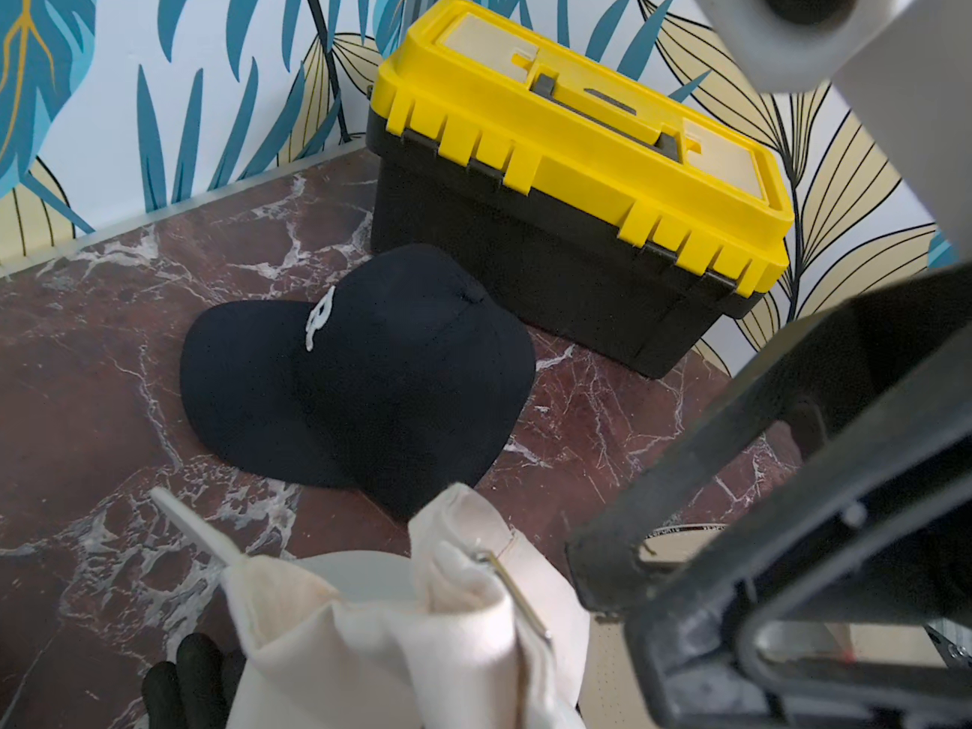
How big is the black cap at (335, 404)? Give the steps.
True size ≈ 22.8 cm
Endpoints: (207, 446), (531, 342)
Size in pixels = √((531 - 207)² + (446 - 342)²) = 340 px
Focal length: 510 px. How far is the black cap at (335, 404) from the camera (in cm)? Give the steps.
Distance from the camera = focal length × true size / size in pixels = 510 × 22.8 / 340 = 34.2 cm
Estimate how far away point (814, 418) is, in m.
0.110
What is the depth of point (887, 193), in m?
0.466
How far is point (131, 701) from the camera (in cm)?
25.8
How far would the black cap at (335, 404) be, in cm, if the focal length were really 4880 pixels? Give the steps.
Distance from the camera = focal length × true size / size in pixels = 4880 × 22.8 / 340 = 327.2 cm
